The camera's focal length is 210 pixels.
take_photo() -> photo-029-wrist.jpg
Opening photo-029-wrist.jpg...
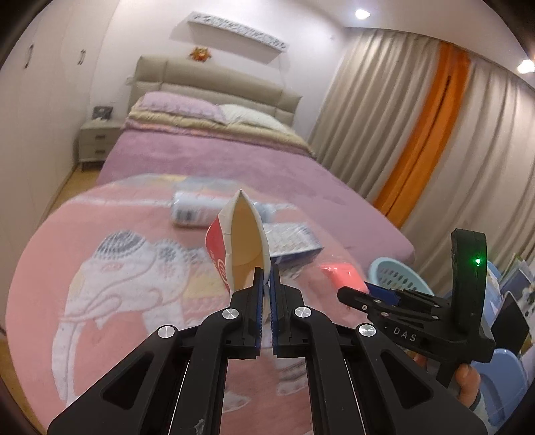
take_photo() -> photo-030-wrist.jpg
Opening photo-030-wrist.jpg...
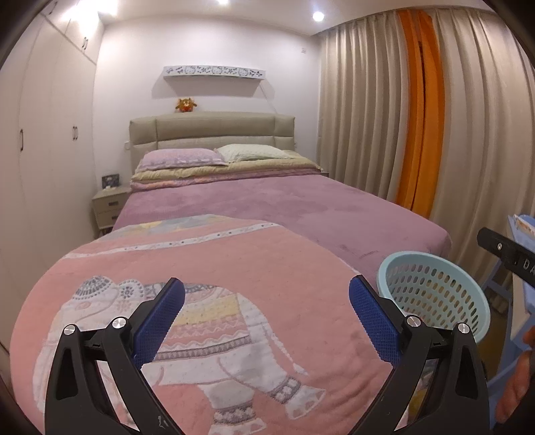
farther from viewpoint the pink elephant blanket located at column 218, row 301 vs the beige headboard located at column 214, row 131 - the beige headboard
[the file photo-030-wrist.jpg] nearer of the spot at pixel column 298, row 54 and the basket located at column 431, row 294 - the basket located at column 431, row 294
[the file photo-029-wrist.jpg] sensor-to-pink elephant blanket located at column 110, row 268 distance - 191 mm
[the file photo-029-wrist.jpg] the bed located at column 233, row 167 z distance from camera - 1074 mm
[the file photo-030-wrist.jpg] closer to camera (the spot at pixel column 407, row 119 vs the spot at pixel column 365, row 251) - the spot at pixel column 365, row 251
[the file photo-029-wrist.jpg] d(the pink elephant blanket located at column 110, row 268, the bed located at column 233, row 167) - 950 mm
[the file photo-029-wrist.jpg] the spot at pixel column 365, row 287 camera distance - 213 mm
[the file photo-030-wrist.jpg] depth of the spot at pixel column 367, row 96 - 1693 mm
